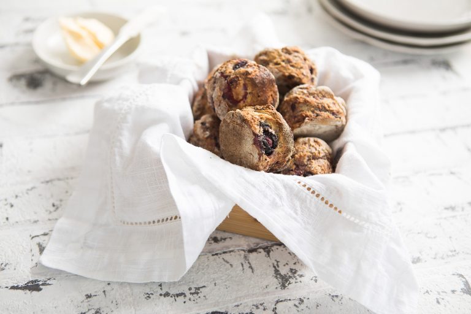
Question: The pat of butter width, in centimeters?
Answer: 5.5cm

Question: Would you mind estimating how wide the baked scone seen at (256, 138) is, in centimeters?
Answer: 6.1cm

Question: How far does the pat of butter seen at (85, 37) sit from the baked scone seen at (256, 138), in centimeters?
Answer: 30.7cm

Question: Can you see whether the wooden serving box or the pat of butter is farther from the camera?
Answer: the pat of butter

